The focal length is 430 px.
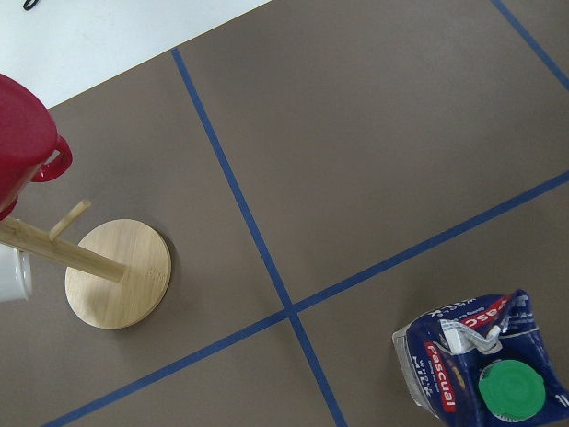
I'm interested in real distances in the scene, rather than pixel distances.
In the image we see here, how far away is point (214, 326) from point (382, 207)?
0.747ft

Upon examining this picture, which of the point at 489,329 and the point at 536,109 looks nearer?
the point at 489,329

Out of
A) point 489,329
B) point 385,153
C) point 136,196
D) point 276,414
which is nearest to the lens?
point 489,329

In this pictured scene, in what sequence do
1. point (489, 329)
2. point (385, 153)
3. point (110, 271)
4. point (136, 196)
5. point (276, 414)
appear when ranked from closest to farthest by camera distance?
point (489, 329), point (276, 414), point (110, 271), point (385, 153), point (136, 196)

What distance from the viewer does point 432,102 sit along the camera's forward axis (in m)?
0.512

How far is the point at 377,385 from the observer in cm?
42.5

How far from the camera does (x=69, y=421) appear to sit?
0.459 meters

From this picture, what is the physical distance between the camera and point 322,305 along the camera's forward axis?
0.457 meters

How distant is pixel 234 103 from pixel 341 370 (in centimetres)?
34.7

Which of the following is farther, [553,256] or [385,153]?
[385,153]

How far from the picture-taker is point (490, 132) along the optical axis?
19.27 inches

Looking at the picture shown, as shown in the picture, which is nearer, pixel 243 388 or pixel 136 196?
pixel 243 388

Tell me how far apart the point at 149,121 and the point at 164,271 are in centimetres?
20.7

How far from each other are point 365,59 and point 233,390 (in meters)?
0.423

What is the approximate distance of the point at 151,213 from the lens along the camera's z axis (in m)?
0.524

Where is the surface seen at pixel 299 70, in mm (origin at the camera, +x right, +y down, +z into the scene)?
(20, -185, 555)

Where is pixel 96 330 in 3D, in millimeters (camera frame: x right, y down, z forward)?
(-214, 134, 487)

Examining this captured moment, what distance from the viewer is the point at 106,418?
1.491 feet

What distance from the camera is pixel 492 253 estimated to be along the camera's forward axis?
17.63 inches

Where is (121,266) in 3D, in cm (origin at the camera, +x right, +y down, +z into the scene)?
(-18.5, 6.0, 48.8)

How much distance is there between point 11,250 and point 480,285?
1.460 feet

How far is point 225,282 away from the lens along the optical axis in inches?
18.97

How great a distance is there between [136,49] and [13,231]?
515 millimetres
